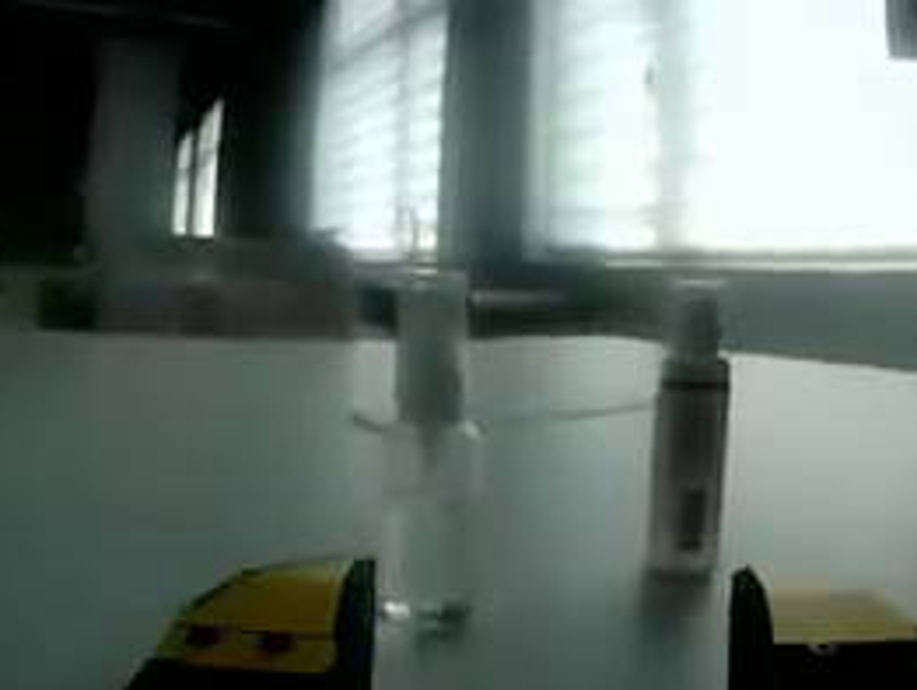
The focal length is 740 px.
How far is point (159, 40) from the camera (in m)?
4.724
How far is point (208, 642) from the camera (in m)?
0.075
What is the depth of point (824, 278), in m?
1.558
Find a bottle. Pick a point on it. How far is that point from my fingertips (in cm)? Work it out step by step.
Where the fingertips would meet: pixel (501, 533), depth ≈ 12.4 cm
Bottle: pixel (428, 558), depth ≈ 24.1 cm
Ahead = object depth − fingertip depth = 24.1 − 12.4 = 11.7 cm
Right of the fingertips ≈ -2.8 cm
Down from the fingertips ≈ 5.8 cm
Total distance = √(ahead² + right² + down²) = √(11.7² + (-2.8)² + 5.8²) = 13.4 cm
